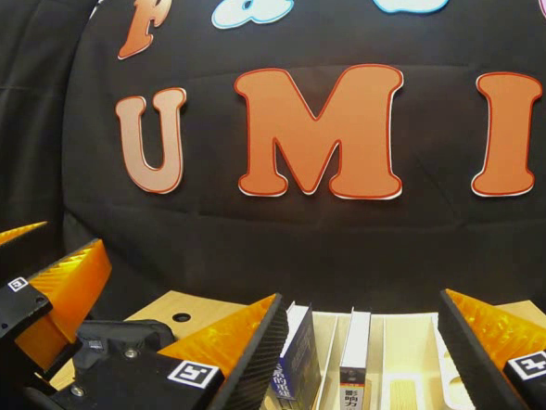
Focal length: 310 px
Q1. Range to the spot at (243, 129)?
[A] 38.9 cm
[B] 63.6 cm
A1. [B] 63.6 cm

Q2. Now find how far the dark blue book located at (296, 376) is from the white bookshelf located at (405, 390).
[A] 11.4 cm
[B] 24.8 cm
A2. [B] 24.8 cm

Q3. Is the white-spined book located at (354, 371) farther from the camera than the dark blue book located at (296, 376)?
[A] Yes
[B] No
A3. [B] No

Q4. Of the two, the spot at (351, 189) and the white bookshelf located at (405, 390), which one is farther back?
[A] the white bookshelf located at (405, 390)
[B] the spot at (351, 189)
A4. [B] the spot at (351, 189)

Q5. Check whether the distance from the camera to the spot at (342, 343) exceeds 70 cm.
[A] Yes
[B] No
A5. [B] No

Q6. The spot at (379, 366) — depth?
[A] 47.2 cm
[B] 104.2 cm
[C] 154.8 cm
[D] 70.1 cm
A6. [A] 47.2 cm

